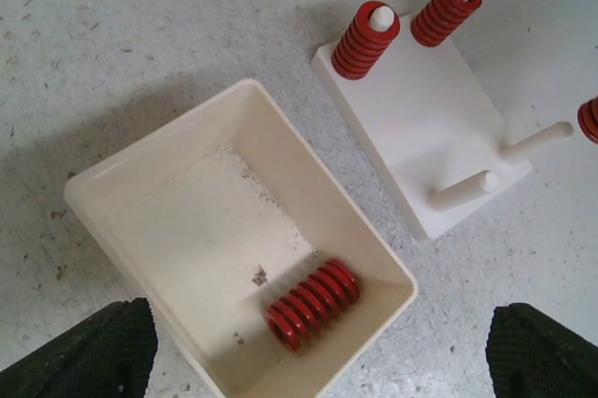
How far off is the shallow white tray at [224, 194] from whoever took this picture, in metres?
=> 0.289
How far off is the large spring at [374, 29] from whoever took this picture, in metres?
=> 0.285
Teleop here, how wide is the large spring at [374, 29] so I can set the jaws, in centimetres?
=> 2.7
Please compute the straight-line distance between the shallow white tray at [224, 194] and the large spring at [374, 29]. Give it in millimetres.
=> 141
